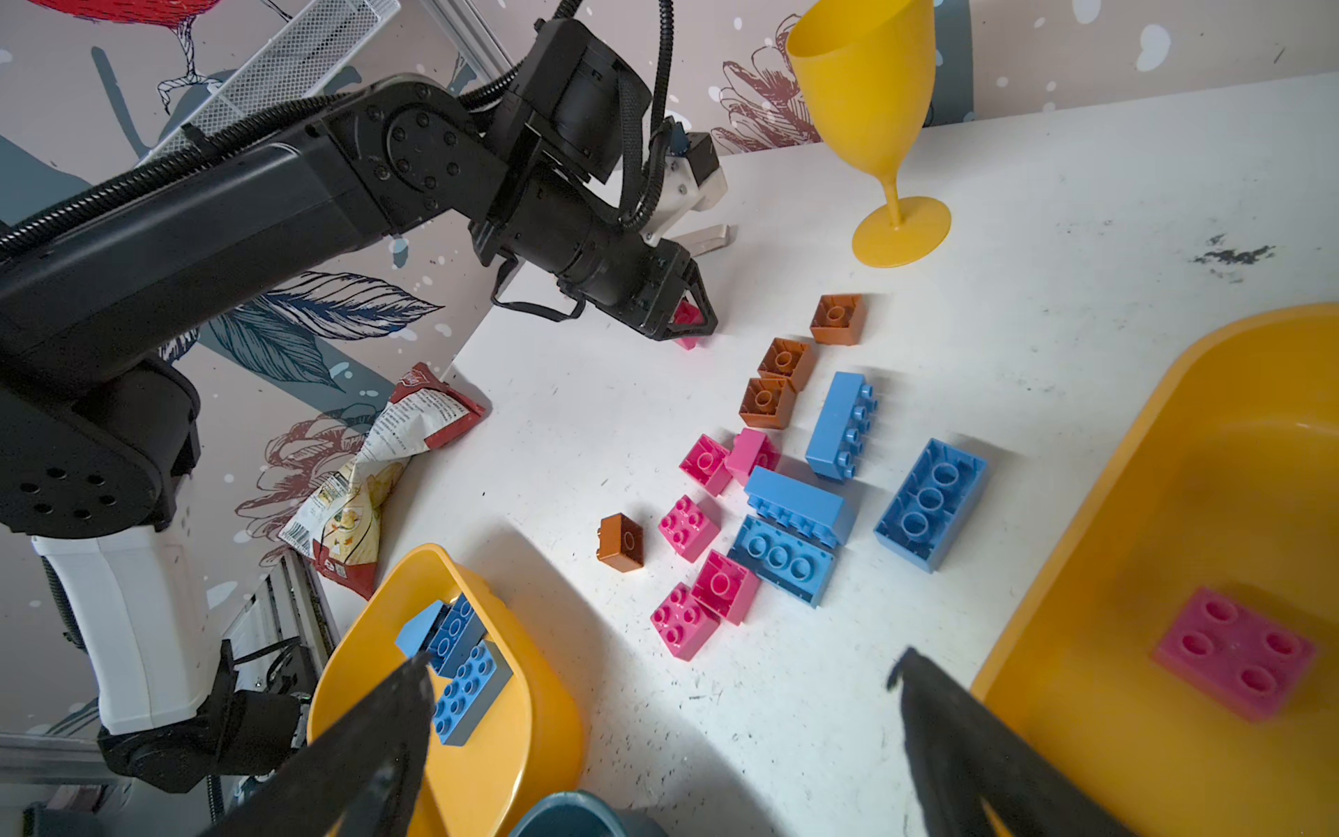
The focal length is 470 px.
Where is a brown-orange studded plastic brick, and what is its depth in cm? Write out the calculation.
Pixel: (839, 318)
Endpoints: (812, 319), (865, 319)
Span in pixels = 865 - 812 = 53 px
Physical span ≈ 3.9 cm
Depth = focal length * physical span / span in pixels = 470 * 3.9 / 53 = 34.6 cm
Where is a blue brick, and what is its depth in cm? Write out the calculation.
Pixel: (918, 527)
Endpoints: (901, 555), (963, 452)
Span in pixels = sqrt((963 - 901)^2 + (555 - 452)^2) = 120 px
Physical span ≈ 6.7 cm
Depth = focal length * physical span / span in pixels = 470 * 6.7 / 120 = 26.2 cm
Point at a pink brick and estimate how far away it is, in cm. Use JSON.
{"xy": [1224, 649], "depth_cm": 18.1}
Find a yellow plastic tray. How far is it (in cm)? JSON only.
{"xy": [485, 780], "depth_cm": 34.2}
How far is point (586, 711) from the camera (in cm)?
32.9
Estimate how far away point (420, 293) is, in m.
0.749
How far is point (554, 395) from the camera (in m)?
0.543
